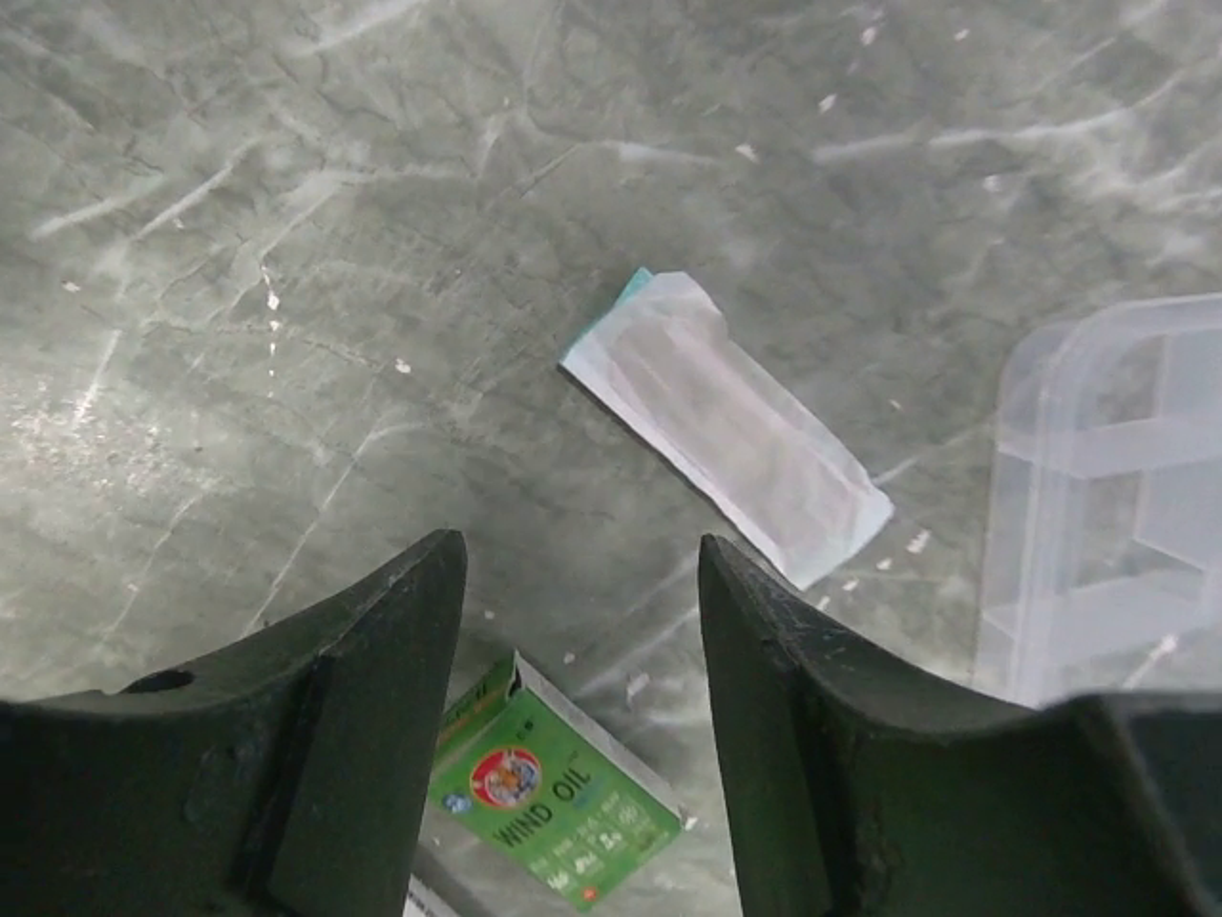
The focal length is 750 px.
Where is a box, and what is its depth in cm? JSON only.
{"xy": [527, 772], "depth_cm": 15.9}
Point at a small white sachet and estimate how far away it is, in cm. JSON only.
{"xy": [659, 362], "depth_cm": 15.6}
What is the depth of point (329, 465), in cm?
15.2
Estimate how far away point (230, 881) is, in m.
0.066
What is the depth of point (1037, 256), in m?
0.180
